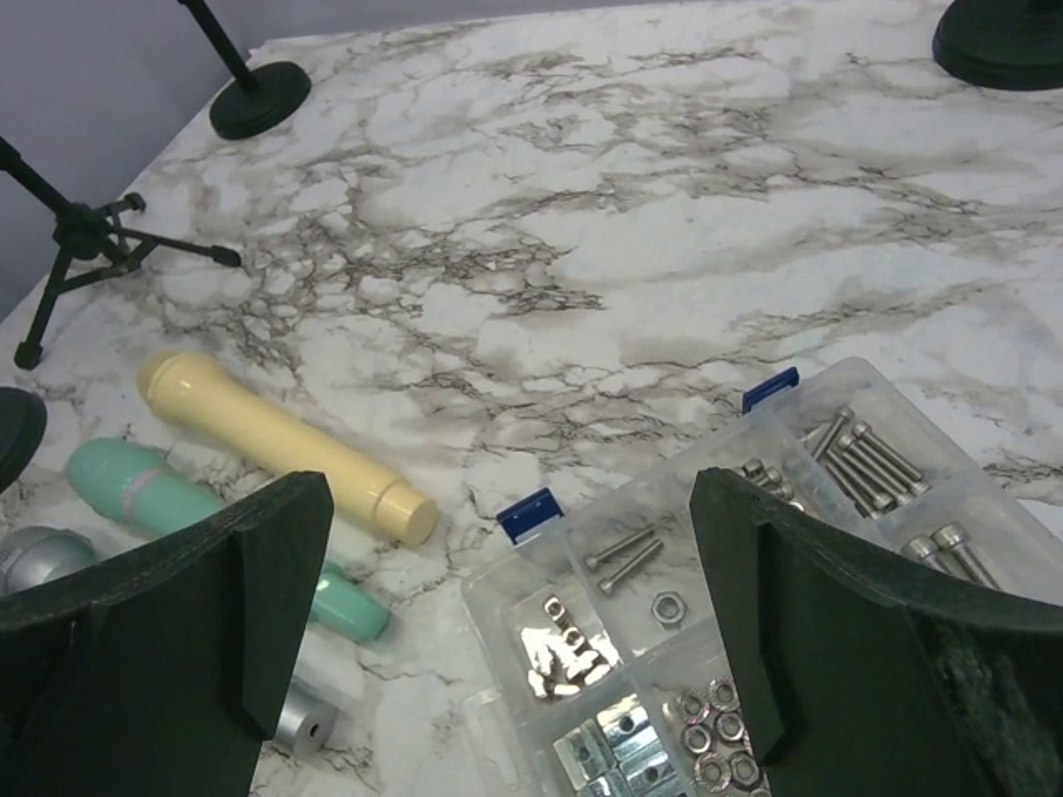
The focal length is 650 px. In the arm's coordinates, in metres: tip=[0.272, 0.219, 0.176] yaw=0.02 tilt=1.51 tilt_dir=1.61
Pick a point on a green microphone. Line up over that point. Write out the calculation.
Green microphone: pixel (123, 480)
Going straight down, the gripper lands at: (628, 662)
Error right in the picture ≈ -0.272 m
Error up in the picture ≈ 0.110 m
Picture right, in the arm's axes = (cos(yaw), sin(yaw)) = (cos(0.02), sin(0.02)) = (1.000, 0.020)
Picture up, in the arm's axes = (-sin(yaw), cos(yaw)) = (-0.020, 1.000)
Move = error right · picture right + error up · picture up = -0.272 · (1.000, 0.020) + 0.110 · (-0.020, 1.000) = (-0.274, 0.105) m
New position = tip + move = (0.272, 0.219) + (-0.274, 0.105) = (-0.002, 0.324) m
Length of the move = √((-0.274)² + 0.105²) = 0.293 m
Lined up before the move (within 0.02 m)? 0.293 ≥ 0.02, so no
